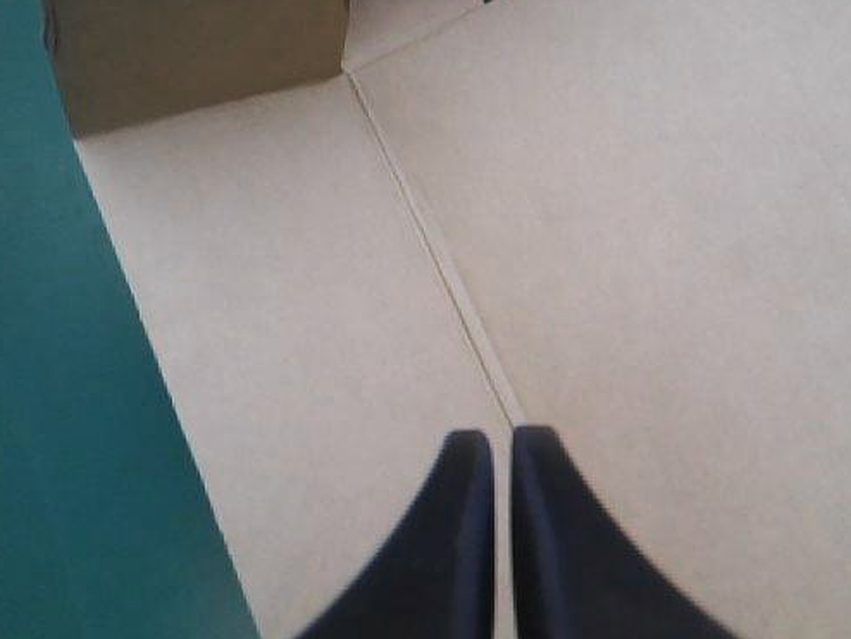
jaw alignment to the teal-green cover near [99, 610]: 14.8 centimeters left, 16.3 centimeters down.
tool tip to the teal-green cover along axis: 15.7 centimeters.
